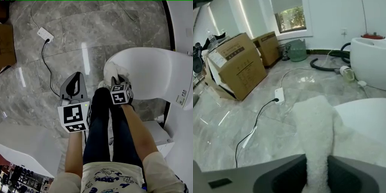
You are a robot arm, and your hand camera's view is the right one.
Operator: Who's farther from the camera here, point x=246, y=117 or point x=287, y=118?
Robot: point x=246, y=117
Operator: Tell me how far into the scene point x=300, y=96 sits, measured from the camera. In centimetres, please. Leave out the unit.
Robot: 89.3
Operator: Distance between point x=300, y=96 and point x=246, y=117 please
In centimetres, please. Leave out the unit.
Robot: 60.1
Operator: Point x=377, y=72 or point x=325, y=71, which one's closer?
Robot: point x=377, y=72
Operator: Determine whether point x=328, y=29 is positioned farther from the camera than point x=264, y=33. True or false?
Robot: false
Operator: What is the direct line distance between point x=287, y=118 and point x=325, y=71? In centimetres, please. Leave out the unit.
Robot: 79.5
